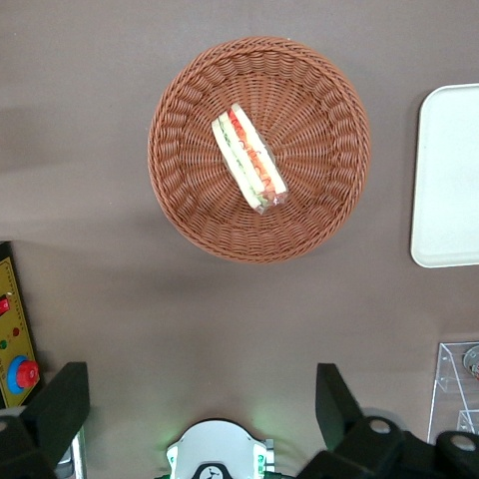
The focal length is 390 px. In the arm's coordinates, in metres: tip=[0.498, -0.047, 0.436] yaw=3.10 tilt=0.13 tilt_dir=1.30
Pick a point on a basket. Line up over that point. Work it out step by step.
Basket: pixel (298, 100)
Where the gripper would land: (232, 197)
Gap right in the picture ≈ 0.093 m
Gap up in the picture ≈ 0.133 m
Picture right, in the arm's axes = (cos(yaw), sin(yaw)) = (cos(3.10), sin(3.10)) = (-0.999, 0.042)
Picture up, in the arm's axes = (-sin(yaw), cos(yaw)) = (-0.042, -0.999)
Move = gap right × picture right + gap up × picture up = 0.093 × (-0.999, 0.042) + 0.133 × (-0.042, -0.999) = (-0.098, -0.129) m
Goal = tip + move = (0.498, -0.047) + (-0.098, -0.129) = (0.400, -0.176) m
Length of the move = √((-0.098)² + (-0.129)²) = 0.162 m
Lined up before moving (within 0.02 m)? 0.162 ≥ 0.02, so no
